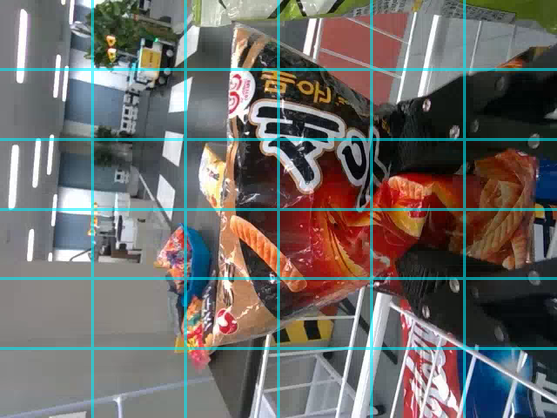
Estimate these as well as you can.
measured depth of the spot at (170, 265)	128 cm
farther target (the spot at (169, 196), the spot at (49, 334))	the spot at (169, 196)
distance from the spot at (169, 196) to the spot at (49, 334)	475 cm
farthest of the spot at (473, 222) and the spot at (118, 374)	the spot at (118, 374)
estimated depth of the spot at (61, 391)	120 cm
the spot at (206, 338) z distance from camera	106 cm
